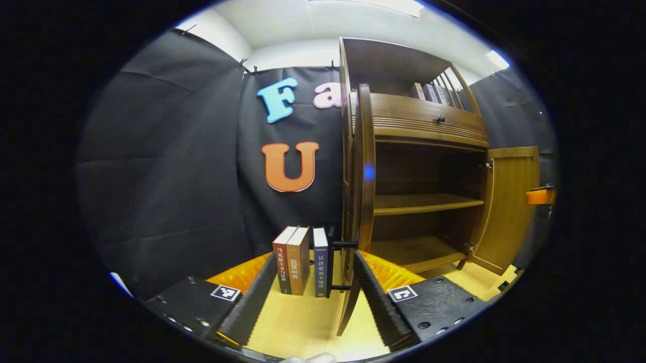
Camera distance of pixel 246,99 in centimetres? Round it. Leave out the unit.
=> 77
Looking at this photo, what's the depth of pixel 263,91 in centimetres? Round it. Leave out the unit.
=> 79
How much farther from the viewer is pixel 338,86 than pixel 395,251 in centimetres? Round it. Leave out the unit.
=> 17
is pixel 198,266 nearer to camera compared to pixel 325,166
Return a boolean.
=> True
